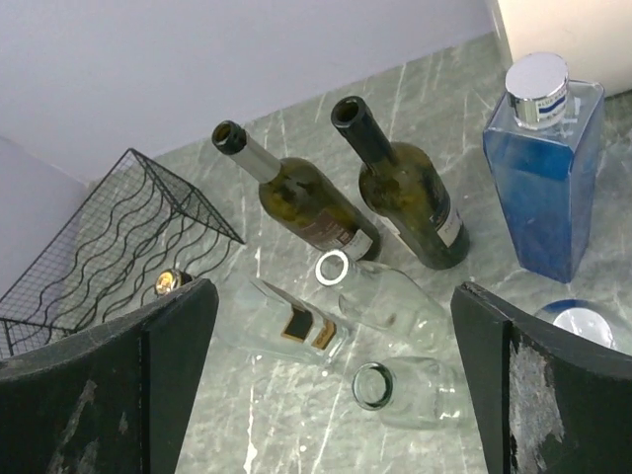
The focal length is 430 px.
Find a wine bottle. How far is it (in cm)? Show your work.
Position in the image: (303, 201)
Edges: (271, 217), (318, 170)
Span in pixels = sqrt((318 - 271)^2 + (217 - 170)^2) = 66 px
True span ≈ 7.1 cm
Distance from the camera = focal length * true span / span in pixels = 430 * 7.1 / 66 = 46.3 cm
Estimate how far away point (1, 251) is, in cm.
83.0
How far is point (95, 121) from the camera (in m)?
0.832
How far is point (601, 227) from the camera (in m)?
0.489
